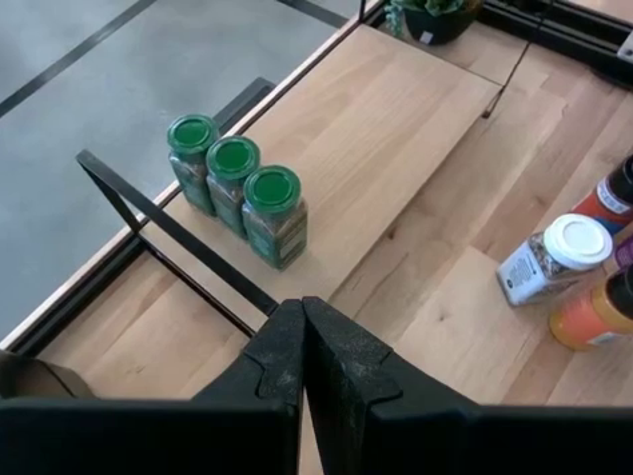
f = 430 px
**Planning a pinch grasp: is the green-lidded jar at pixel (275, 206) narrower than the 3 cm finger gap? Reply YES or NO.**
NO.

**Does a 10 cm opening suffice to grasp the white-capped jar at pixel (564, 251) across its width? Reply YES or NO.**
YES.

**How long is it, the white-capped jar at pixel (564, 251) in cm?**
The length of the white-capped jar at pixel (564, 251) is about 10.3 cm.

